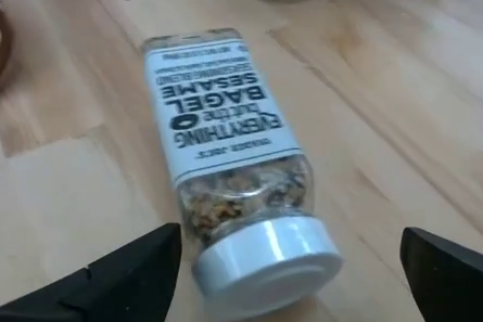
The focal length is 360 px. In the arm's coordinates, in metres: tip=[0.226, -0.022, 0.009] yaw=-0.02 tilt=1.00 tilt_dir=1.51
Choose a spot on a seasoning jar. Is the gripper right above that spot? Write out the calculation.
Seasoning jar: at (228, 190)
Going straight down, the gripper lands at: (294, 241)
Error right in the image: about -0.021 m
Error up in the image: about 0.008 m
Image right, in the arm's axes = (cos(yaw), sin(yaw)) = (cos(-0.02), sin(-0.02)) = (1.000, -0.020)
Image up, in the arm's axes = (-sin(yaw), cos(yaw)) = (0.020, 1.000)
Move = error right * image right + error up * image up = -0.021 * (1.000, -0.020) + 0.008 * (0.020, 1.000) = (-0.021, 0.008) m
New position = tip + move = (0.226, -0.022) + (-0.021, 0.008) = (0.205, -0.014) m
Length of the move = sqrt((-0.021)^2 + 0.008^2) = 0.022 m
Lined up (within 0.02 m)? 0.022 >= 0.02, so no
